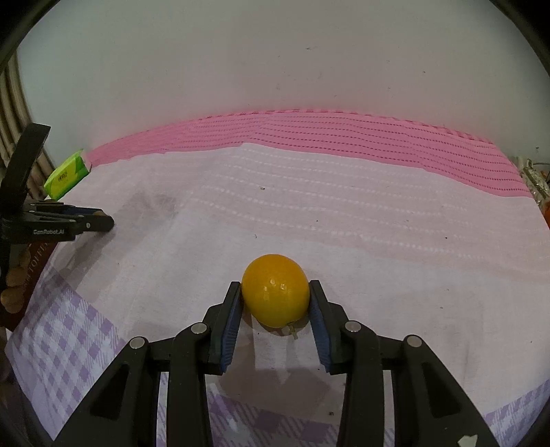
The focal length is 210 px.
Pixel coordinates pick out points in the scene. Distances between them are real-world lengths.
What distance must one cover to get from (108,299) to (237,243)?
124mm

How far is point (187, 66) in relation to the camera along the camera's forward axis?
0.980ft

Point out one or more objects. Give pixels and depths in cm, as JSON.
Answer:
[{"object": "orange fruit", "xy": [275, 290], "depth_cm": 9.4}]

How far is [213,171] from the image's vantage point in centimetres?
22.5

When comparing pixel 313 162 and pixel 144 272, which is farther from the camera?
pixel 313 162

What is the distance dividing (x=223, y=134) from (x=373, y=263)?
0.926 ft

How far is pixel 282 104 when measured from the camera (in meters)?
0.336

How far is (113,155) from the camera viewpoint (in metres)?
0.372

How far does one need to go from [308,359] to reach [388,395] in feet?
0.180

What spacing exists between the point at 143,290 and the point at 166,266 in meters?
0.027

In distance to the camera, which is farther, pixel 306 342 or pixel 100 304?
pixel 100 304

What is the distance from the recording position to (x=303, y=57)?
0.257 meters

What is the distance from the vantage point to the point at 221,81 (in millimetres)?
320

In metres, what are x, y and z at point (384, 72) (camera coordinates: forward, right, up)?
(0.233, 0.180, 0.260)

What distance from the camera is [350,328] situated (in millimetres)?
73

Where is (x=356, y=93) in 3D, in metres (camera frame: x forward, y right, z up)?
(0.281, 0.140, 0.235)

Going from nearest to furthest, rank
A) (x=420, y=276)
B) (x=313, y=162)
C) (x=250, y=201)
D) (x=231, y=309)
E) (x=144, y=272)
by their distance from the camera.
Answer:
(x=231, y=309), (x=420, y=276), (x=144, y=272), (x=250, y=201), (x=313, y=162)

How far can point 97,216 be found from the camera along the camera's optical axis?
0.569ft
